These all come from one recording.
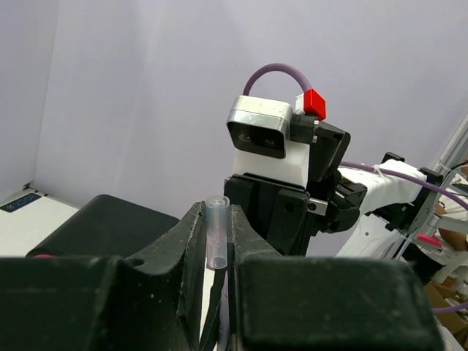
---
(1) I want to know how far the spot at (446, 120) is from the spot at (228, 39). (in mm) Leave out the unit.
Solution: 558
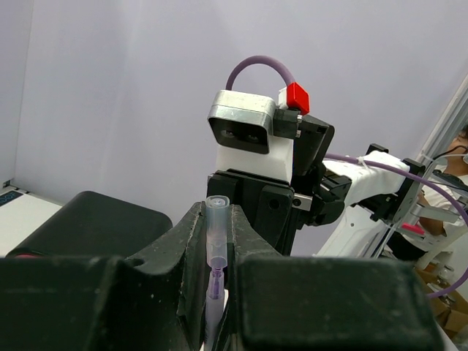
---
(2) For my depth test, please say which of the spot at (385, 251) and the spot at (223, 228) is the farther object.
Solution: spot at (385, 251)
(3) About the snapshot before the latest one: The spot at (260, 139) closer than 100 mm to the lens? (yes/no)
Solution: No
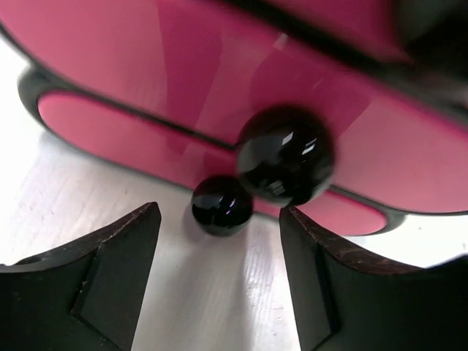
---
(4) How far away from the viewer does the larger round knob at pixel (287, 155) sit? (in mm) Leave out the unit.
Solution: 85
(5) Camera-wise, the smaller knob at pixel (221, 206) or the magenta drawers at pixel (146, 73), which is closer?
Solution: magenta drawers
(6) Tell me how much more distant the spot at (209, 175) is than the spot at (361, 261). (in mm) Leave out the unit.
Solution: 66
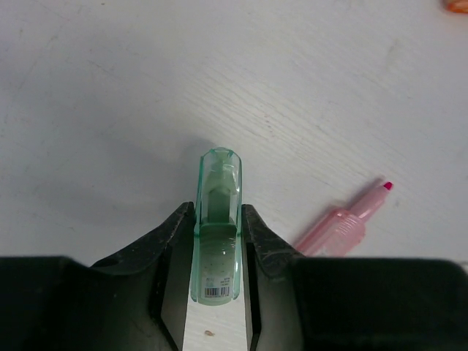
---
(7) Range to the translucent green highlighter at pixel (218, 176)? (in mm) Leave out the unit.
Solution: 151
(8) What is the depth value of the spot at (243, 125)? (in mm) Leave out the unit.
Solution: 156
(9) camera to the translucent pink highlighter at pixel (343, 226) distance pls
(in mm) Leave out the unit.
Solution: 178
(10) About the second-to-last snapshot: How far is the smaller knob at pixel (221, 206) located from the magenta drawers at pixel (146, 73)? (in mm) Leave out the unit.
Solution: 65
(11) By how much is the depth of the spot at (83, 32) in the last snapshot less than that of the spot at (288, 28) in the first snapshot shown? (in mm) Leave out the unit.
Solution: 525
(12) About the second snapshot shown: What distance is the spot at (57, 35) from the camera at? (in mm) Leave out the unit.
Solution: 688
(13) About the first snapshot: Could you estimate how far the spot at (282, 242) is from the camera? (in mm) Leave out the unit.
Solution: 197
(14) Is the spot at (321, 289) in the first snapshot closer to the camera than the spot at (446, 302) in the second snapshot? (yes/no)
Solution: Yes
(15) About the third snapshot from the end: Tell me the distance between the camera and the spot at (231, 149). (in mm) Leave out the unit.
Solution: 219
